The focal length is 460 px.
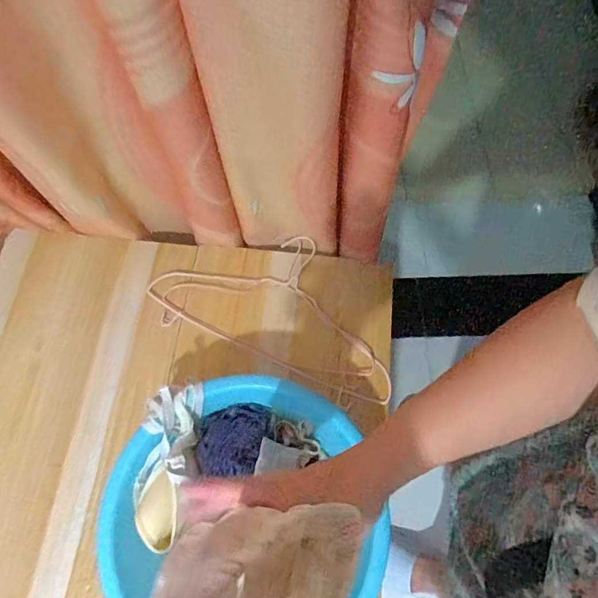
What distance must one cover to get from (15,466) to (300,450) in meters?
0.432

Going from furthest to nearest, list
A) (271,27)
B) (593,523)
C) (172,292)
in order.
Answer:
(172,292) → (271,27) → (593,523)

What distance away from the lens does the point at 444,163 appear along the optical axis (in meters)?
1.186

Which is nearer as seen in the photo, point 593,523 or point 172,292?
point 593,523

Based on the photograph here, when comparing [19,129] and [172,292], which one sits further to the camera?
[172,292]

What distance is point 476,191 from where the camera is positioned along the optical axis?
1.276m

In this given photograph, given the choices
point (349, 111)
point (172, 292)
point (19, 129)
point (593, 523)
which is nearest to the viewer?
point (593, 523)

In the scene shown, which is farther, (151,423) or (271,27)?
(151,423)

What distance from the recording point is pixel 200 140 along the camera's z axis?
1.887 ft

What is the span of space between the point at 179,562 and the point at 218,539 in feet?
0.078

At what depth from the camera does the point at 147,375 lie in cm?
72.3

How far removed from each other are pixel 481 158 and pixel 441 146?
136 mm

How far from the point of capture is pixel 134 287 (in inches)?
31.24

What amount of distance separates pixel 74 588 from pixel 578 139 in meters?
1.325

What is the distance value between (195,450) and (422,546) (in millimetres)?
684

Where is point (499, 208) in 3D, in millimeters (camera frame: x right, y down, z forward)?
(582, -262, 1322)

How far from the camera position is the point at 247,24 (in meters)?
0.404

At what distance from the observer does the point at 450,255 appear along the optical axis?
1.405 metres

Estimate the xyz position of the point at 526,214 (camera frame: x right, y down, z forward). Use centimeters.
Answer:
(65.7, -24.3, 131.6)

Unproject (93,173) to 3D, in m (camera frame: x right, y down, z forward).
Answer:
(-0.307, -0.187, 0.681)

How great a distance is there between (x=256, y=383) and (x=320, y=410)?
0.093 meters

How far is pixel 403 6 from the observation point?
386 mm

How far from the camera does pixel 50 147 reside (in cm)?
60.8
